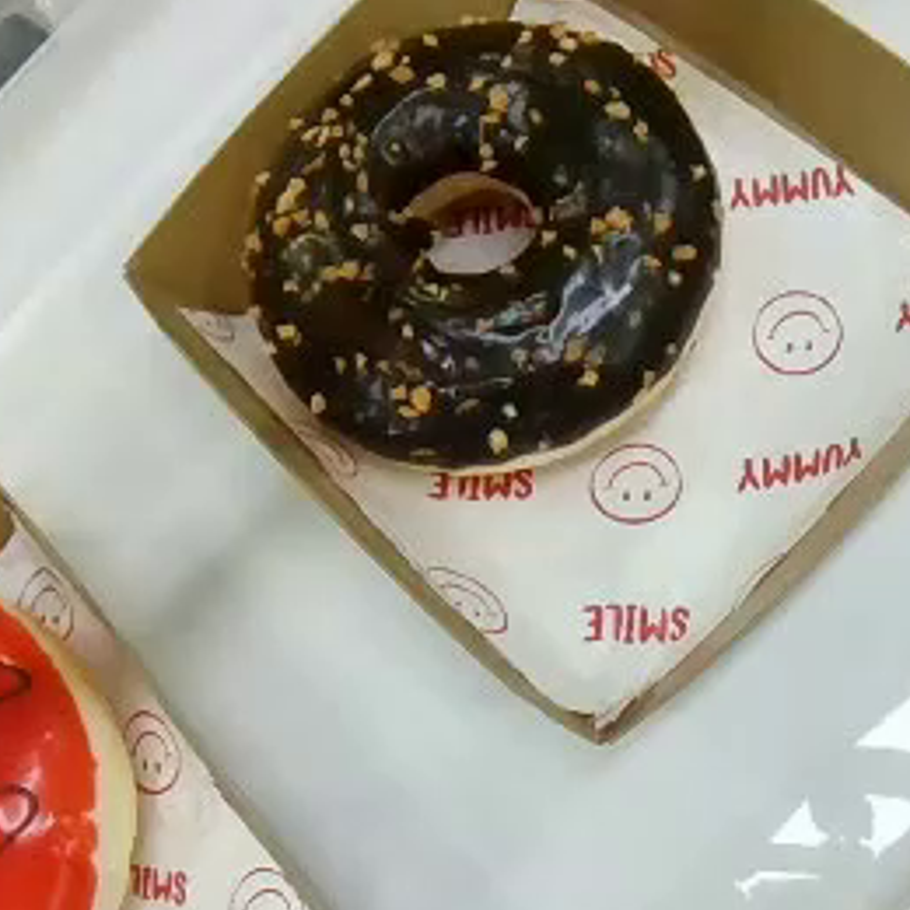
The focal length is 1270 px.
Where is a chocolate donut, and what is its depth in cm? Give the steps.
Position in the image: (432, 365)
Edges: (257, 296), (717, 190)
Span in the image = √((717 - 257)² + (296 - 190)²) = 472 px
Actual span ≈ 9.1 cm
Depth = focal length · actual span / span in the image = 1270 · 9.1 / 472 = 24.5 cm
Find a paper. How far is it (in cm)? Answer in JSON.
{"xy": [596, 565], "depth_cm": 24.7}
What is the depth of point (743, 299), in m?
0.248
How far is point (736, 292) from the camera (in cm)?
24.8
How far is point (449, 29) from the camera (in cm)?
24.2
